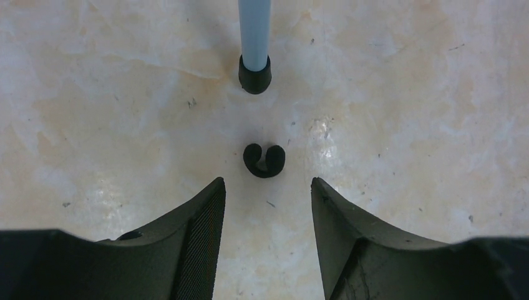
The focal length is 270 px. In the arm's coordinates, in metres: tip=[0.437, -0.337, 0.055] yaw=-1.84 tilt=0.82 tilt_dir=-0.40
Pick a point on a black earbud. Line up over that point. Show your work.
Black earbud: pixel (274, 159)
Spot straight below the gripper: (262, 176)
Offset right in the image ≈ 0.008 m
Offset up in the image ≈ 0.012 m
Image right, in the arm's axes = (cos(yaw), sin(yaw)) = (cos(-1.84), sin(-1.84)) = (-0.266, -0.964)
Image up, in the arm's axes = (-sin(yaw), cos(yaw)) = (0.964, -0.266)
Move = offset right × image right + offset up × image up = 0.008 × (-0.266, -0.964) + 0.012 × (0.964, -0.266) = (0.009, -0.011) m
New position = tip + move = (0.437, -0.337) + (0.009, -0.011) = (0.446, -0.348) m
Length of the move = √(0.009² + (-0.011)²) = 0.014 m
Lined up before the move (within 0.02 m)? 0.014 < 0.02, so yes
